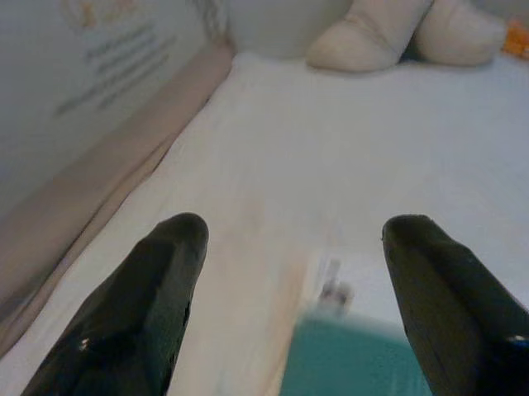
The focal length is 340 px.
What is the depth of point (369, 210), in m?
0.410
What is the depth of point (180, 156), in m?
0.559
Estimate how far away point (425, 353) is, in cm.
7.5
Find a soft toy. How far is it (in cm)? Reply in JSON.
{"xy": [456, 35], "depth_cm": 85.8}
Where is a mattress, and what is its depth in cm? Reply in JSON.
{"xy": [296, 162], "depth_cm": 51.9}
